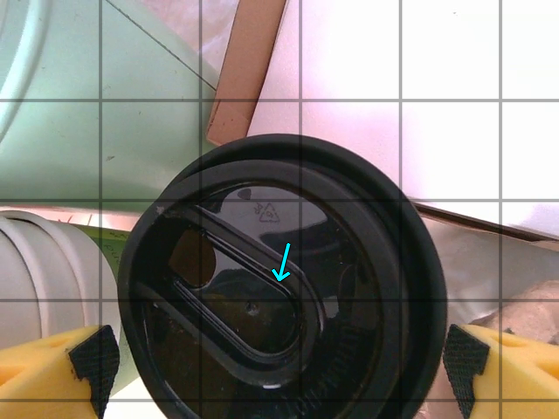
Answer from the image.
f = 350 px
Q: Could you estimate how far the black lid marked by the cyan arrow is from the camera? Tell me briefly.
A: Maybe 78 millimeters.
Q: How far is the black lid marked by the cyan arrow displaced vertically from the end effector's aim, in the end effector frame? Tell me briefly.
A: 25 millimeters up in the tool frame.
